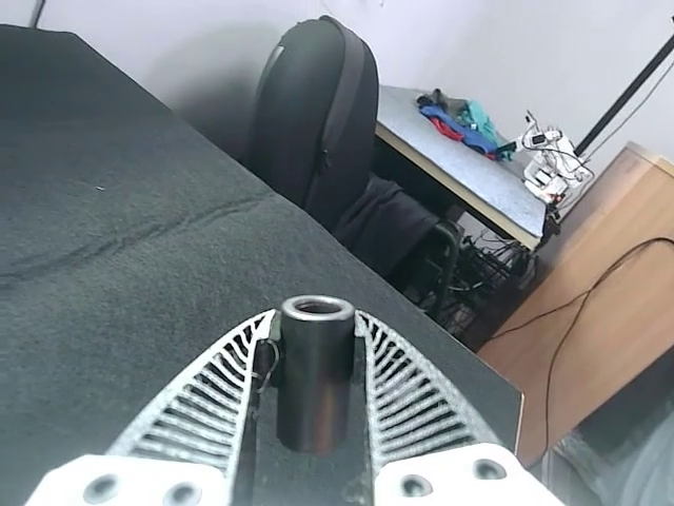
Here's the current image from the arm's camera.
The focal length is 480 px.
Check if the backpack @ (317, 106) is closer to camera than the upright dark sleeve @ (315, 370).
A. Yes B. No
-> B.
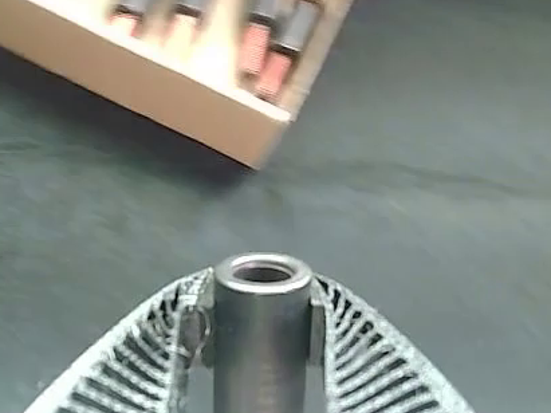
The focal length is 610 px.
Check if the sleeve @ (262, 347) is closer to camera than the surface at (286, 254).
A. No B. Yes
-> B.
